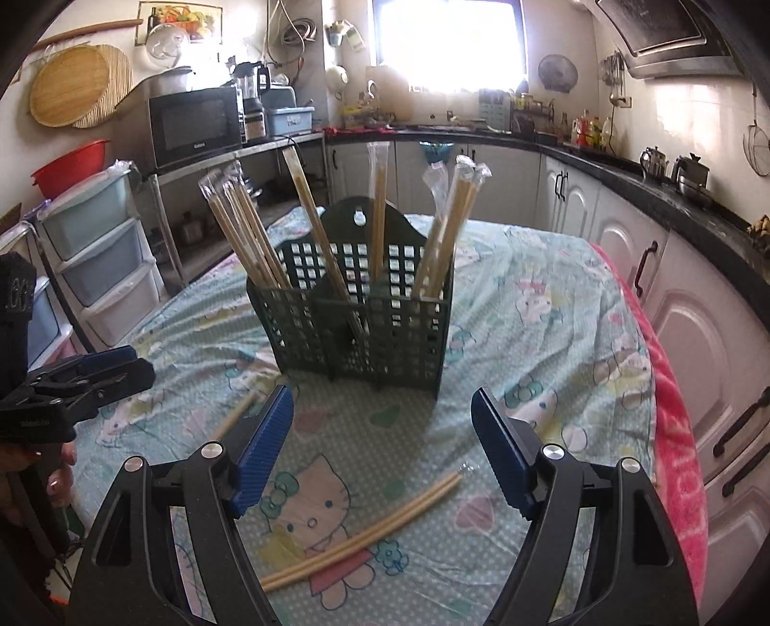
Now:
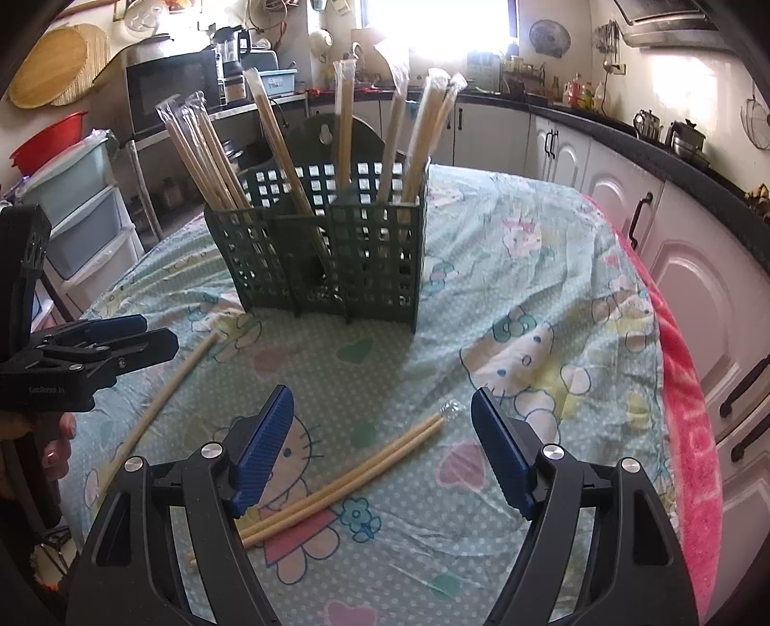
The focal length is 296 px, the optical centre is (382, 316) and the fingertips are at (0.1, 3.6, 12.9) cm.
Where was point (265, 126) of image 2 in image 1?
[305, 209]
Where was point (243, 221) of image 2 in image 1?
[284, 299]
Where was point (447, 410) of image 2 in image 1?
[464, 469]
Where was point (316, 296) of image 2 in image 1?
[349, 366]
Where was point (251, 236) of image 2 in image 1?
[291, 312]
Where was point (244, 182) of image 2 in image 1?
[280, 253]
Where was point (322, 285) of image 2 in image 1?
[352, 351]
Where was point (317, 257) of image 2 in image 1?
[349, 327]
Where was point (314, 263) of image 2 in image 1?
[345, 332]
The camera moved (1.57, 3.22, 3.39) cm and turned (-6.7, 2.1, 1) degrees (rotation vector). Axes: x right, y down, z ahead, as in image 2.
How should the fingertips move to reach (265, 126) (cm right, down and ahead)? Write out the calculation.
Match in image 1: (305, 209)
Lens distortion: too large to triangulate
Depth by eye: about 18.2 cm
Right of the camera: about -9.1 cm
Down from the camera: about -14.8 cm
Offset = (right, down, depth) - fingertips = (-9.1, -14.8, 18.2) - (0.1, 3.6, 12.9) = (-9.2, -18.4, 5.3) cm
Would the fingertips close on that exact spot? no
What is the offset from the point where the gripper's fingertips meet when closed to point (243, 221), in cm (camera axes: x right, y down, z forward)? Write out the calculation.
Match in image 1: (284, 299)
Lens distortion: too large to triangulate
Depth by eye: about 20.2 cm
Right of the camera: about -10.7 cm
Down from the camera: about -7.3 cm
Offset = (right, down, depth) - fingertips = (-10.7, -7.3, 20.2) - (0.1, 3.6, 12.9) = (-10.8, -10.9, 7.3) cm
Would the fingertips close on that exact spot? no
